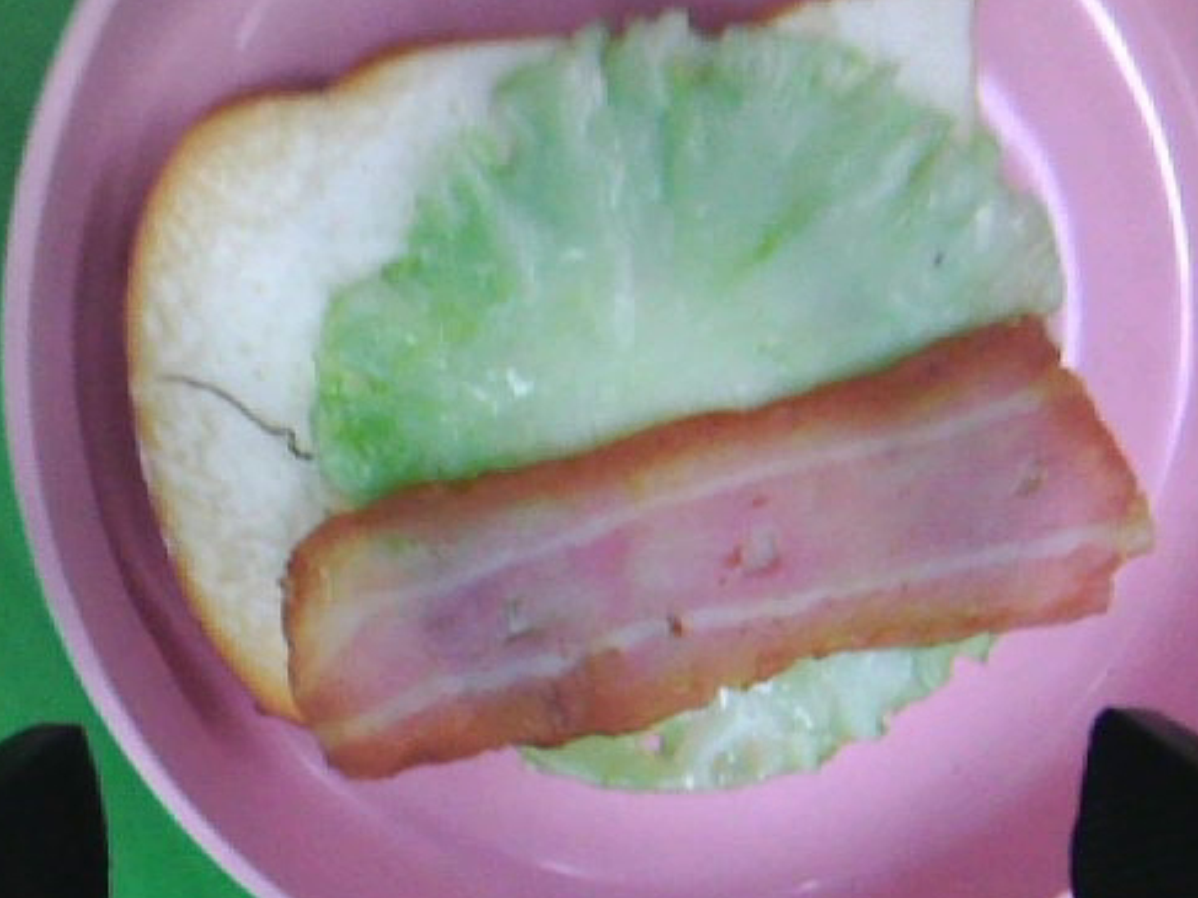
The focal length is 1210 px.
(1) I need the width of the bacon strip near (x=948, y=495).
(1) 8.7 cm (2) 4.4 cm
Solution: 2
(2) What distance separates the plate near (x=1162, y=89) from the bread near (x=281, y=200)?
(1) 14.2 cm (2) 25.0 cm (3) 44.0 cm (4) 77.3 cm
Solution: 1
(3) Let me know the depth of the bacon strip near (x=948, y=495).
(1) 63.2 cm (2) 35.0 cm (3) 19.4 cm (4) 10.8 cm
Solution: 3
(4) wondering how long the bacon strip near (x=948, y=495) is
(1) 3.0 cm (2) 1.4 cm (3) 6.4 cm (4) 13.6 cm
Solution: 4
